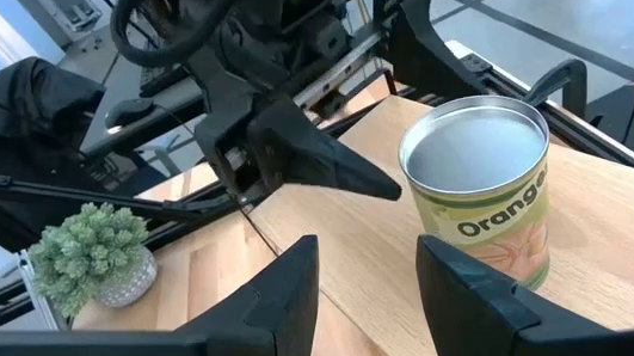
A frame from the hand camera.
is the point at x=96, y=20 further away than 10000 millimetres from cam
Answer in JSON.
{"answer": false}

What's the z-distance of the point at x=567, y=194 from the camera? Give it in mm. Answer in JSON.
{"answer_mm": 248}

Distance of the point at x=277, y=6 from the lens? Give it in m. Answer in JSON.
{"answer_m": 0.203}

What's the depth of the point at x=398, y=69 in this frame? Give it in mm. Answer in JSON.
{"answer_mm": 265}

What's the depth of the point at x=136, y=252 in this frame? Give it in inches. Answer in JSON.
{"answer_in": 20.9}

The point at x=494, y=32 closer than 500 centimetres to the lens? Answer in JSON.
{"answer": true}

